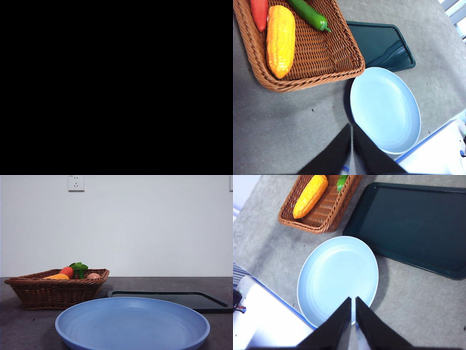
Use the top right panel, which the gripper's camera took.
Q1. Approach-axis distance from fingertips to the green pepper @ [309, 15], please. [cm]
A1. 27.3

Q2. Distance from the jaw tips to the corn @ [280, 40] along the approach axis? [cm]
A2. 17.1

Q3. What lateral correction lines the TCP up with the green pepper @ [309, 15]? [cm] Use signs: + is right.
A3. -8.9

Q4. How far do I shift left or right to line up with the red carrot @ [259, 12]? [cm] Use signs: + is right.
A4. -16.4

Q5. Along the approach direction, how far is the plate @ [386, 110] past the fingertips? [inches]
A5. 9.8

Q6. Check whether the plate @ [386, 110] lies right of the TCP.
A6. Yep

